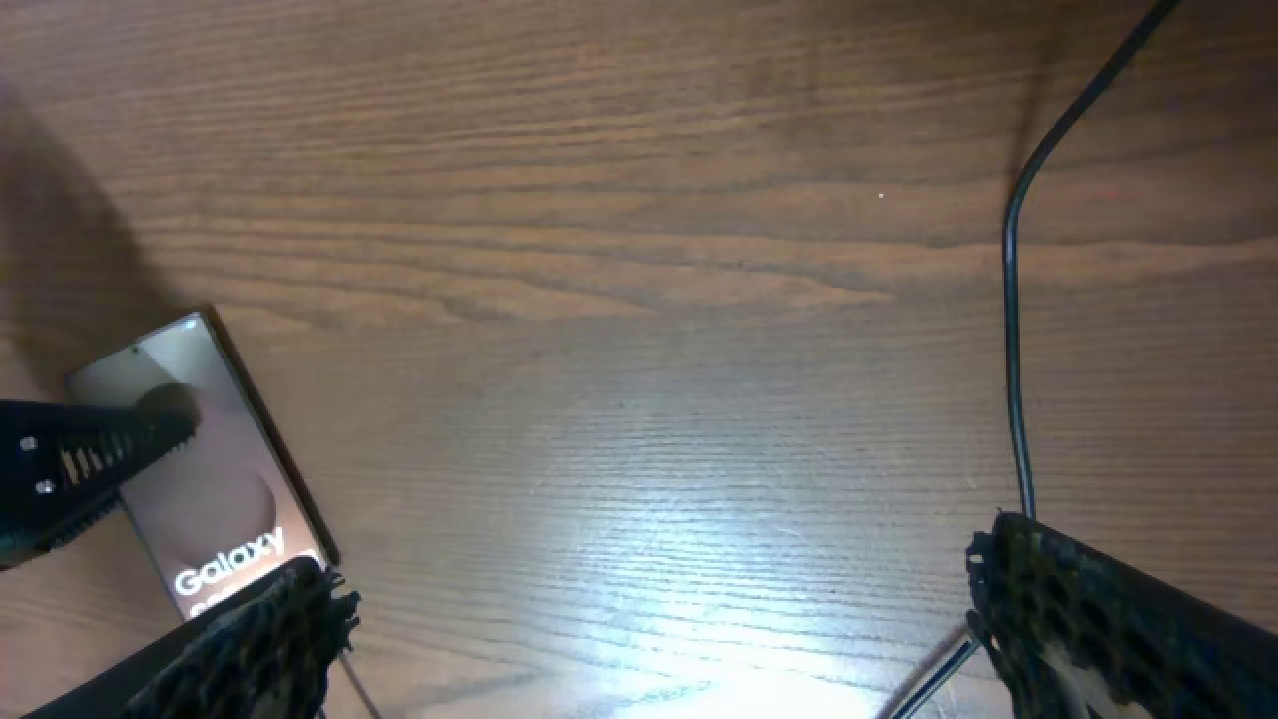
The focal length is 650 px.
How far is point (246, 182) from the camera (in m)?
0.347
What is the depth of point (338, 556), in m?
0.354
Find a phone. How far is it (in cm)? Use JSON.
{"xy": [220, 506], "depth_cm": 35.6}
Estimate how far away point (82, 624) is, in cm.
40.9
